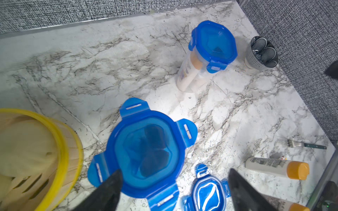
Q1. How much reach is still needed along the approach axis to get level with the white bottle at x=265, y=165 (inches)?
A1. 4.9 inches

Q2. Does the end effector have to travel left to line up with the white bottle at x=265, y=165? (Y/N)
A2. N

